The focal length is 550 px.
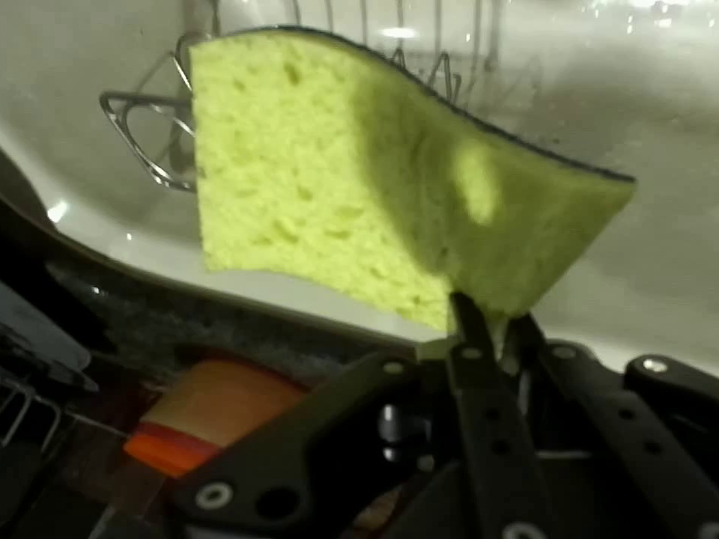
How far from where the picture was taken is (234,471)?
0.090 m

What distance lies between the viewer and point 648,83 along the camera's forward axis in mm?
295

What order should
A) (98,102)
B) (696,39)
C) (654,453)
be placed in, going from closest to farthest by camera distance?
1. (654,453)
2. (696,39)
3. (98,102)

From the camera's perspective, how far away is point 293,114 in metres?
0.158

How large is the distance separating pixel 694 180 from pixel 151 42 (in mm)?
318

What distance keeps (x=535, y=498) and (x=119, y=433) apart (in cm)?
43.2

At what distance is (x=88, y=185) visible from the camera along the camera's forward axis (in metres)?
0.326

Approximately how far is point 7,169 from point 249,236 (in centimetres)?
19.6

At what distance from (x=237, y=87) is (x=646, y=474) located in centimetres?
14.0

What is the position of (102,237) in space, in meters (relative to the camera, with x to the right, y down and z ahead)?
(-0.151, -0.019, 0.332)

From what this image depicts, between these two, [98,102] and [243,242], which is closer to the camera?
[243,242]

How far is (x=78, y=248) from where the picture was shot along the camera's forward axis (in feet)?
1.084

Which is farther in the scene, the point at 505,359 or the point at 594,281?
the point at 594,281

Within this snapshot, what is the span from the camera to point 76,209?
32.7 centimetres

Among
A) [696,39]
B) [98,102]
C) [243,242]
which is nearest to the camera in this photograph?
[243,242]

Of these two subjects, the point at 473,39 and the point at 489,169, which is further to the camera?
the point at 473,39

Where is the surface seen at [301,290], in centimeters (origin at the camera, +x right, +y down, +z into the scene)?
(-3.0, 1.1, 29.1)

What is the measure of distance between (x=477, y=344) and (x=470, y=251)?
3.4 centimetres

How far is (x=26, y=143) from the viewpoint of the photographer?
11.84 inches

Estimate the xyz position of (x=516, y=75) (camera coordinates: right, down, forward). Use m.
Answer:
(0.093, -0.115, 0.324)

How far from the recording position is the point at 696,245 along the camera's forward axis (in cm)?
24.8

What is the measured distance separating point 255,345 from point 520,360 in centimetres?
18.2

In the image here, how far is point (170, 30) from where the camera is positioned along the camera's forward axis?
35.2cm
